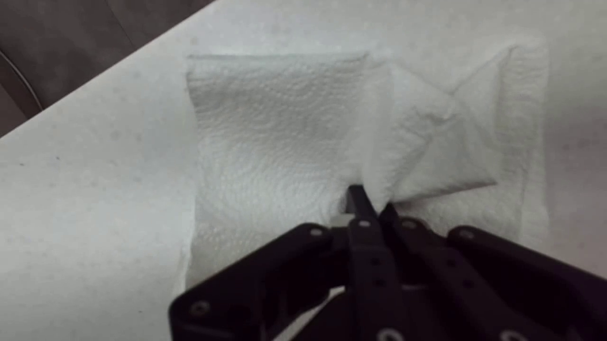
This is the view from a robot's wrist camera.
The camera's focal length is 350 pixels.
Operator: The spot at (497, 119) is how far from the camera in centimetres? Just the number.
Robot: 15
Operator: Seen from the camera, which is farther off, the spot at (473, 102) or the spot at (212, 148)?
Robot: spot at (212, 148)
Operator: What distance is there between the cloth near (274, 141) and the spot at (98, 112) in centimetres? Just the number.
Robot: 9
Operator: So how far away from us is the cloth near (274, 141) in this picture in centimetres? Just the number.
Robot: 17
